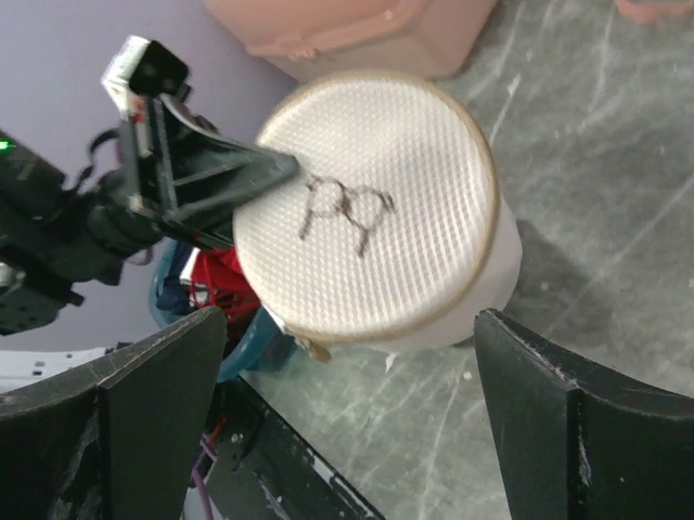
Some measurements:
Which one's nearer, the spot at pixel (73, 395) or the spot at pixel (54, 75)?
spot at pixel (73, 395)
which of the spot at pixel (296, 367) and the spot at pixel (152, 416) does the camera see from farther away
spot at pixel (296, 367)
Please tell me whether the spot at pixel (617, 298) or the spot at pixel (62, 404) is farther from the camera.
spot at pixel (617, 298)
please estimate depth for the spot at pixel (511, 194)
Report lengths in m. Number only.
0.42
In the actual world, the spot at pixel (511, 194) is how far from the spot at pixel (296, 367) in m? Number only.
0.30
